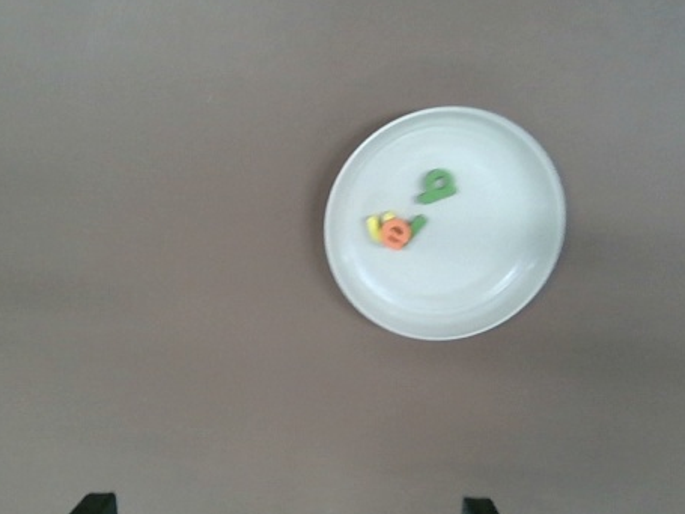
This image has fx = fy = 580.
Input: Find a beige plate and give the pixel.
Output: (496, 250)
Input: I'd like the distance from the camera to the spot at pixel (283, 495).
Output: 0.594 m
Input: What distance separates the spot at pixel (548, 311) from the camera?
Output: 0.534 m
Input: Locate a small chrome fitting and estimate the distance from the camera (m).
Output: small chrome fitting not visible
